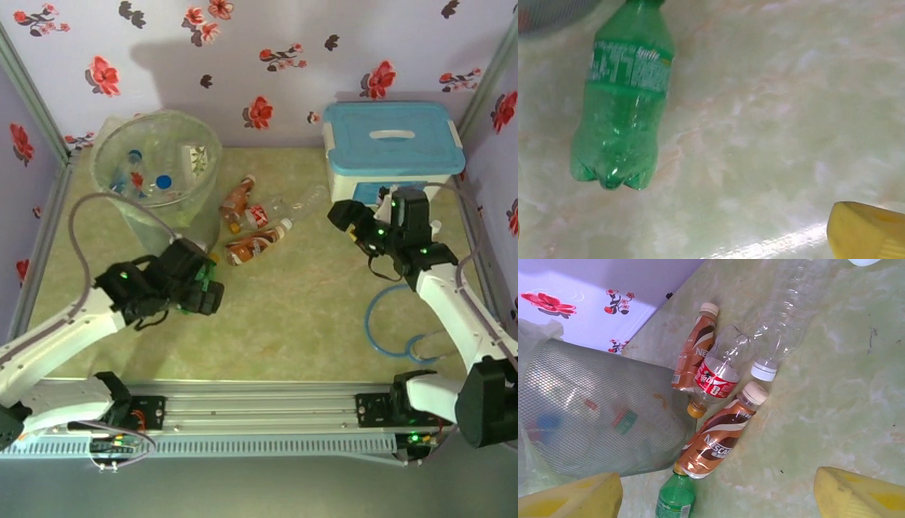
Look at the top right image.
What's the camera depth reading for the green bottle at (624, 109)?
Approximately 20.6 cm.

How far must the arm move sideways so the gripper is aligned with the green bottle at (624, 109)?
3.2 cm left.

